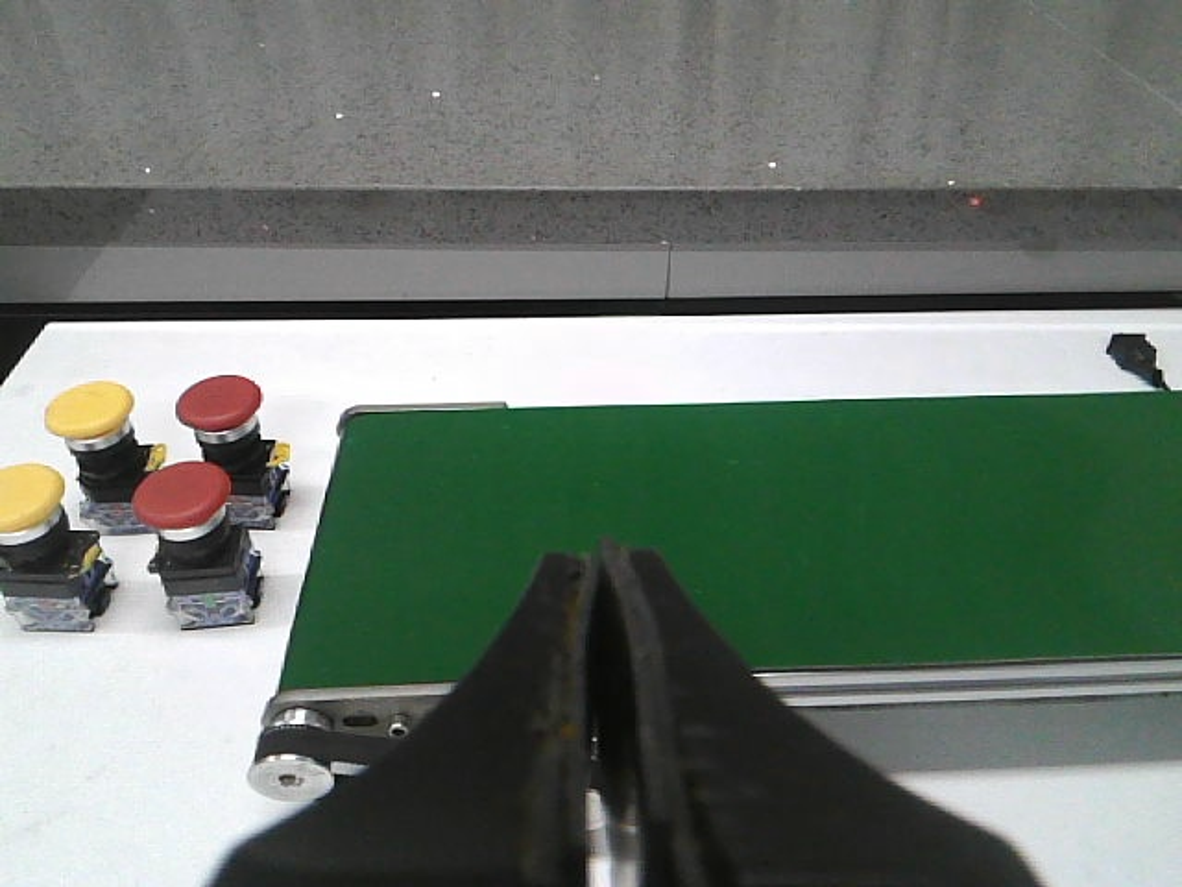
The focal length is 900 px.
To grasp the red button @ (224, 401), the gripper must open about 3.6 cm.
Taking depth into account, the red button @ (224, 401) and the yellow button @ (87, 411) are 6.0 cm apart.
